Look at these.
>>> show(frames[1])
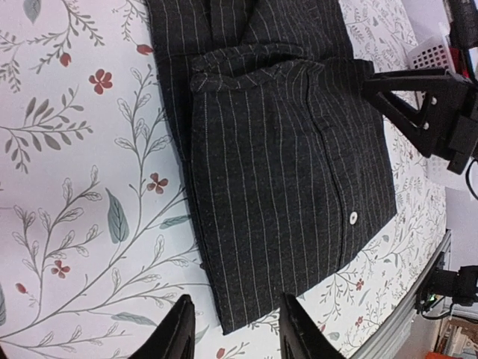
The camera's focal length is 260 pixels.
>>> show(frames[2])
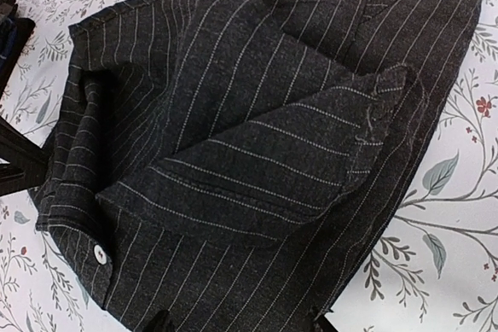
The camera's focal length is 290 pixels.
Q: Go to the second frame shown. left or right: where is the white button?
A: left
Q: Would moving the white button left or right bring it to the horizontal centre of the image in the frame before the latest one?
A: left
